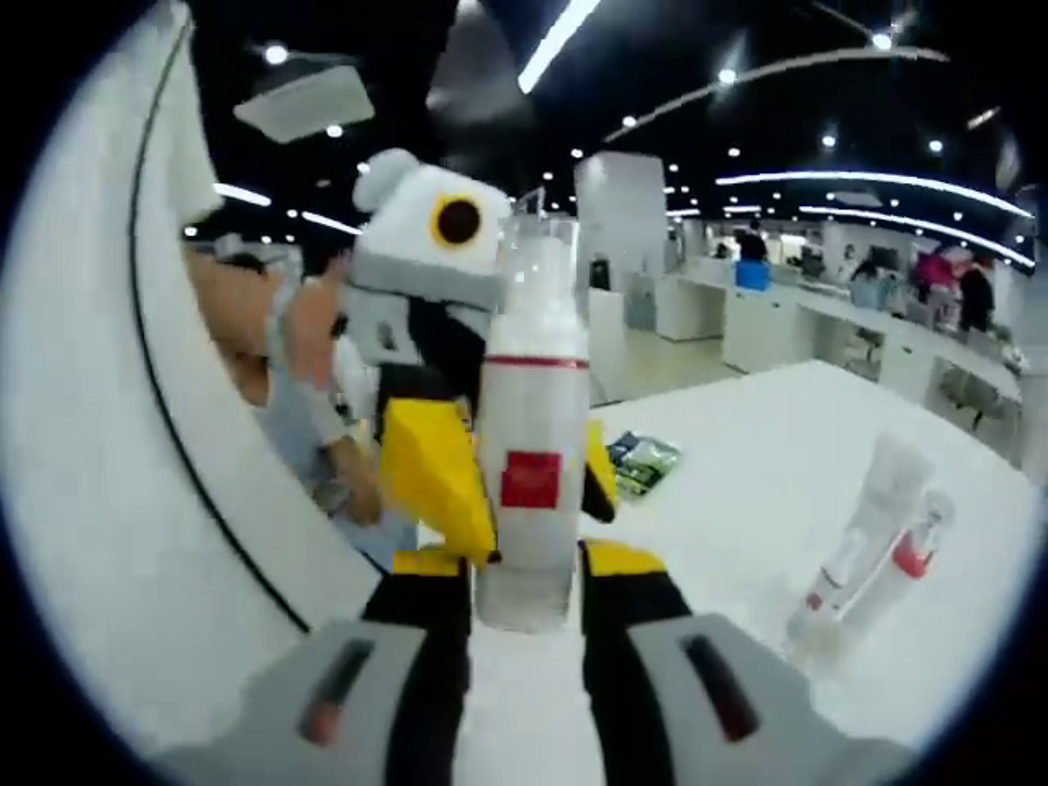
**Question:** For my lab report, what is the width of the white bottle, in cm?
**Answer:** Approximately 2.8 cm.

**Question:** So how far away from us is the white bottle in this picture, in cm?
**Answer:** Approximately 8.5 cm.

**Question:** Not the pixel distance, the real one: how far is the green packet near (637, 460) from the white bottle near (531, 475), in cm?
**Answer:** Approximately 43.9 cm.

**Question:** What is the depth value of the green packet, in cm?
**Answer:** Approximately 48.4 cm.

